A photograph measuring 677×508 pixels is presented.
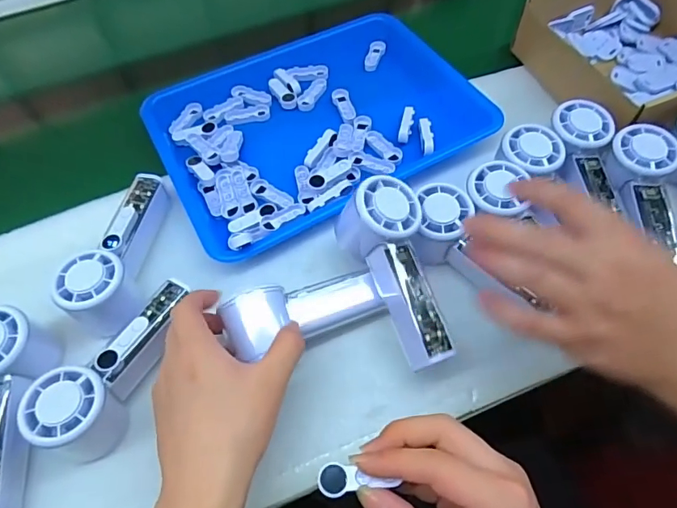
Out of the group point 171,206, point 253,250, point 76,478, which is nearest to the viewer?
point 76,478

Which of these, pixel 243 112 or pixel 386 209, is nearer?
pixel 386 209

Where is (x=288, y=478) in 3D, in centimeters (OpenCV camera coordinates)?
(-3.8, 16.8, 35.8)

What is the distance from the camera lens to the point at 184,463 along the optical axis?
0.290 meters

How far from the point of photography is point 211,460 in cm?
28.5

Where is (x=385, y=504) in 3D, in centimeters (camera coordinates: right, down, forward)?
(2.6, 14.1, 27.0)

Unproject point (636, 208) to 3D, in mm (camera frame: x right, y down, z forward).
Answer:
(269, -41, 430)

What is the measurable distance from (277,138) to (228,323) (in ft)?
0.789

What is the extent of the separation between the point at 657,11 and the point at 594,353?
0.513m

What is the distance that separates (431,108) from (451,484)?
412 millimetres

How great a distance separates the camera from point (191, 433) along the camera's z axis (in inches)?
11.65

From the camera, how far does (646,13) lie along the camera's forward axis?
0.589m

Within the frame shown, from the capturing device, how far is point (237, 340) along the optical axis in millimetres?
374

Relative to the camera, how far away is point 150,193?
46.7 centimetres

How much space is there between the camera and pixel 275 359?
1.080 feet

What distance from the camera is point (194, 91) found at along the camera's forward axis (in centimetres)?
56.6

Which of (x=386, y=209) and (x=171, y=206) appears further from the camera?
(x=171, y=206)

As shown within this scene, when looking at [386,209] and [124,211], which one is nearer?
[386,209]

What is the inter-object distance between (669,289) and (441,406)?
0.187 metres

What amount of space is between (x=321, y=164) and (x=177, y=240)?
0.549ft

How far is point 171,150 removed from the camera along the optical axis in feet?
1.681

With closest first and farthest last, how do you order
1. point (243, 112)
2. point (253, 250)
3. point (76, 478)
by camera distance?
1. point (76, 478)
2. point (253, 250)
3. point (243, 112)

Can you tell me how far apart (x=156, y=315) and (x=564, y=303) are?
1.020ft
